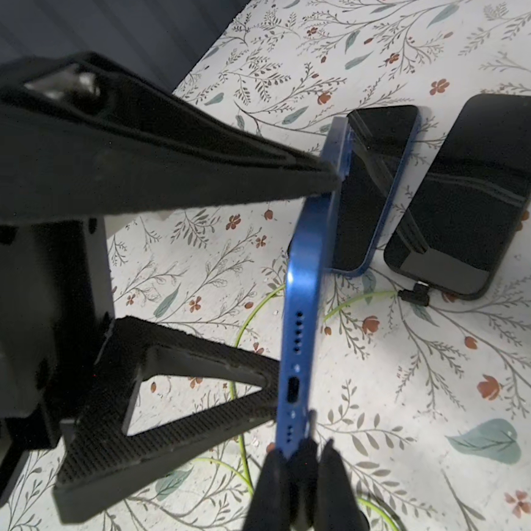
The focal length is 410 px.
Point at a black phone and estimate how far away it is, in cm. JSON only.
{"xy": [446, 246], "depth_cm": 26.4}
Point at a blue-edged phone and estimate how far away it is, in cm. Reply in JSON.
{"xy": [312, 244], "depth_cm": 8.9}
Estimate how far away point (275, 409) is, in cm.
13.4
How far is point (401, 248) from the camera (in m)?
0.279
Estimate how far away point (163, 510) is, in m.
0.265
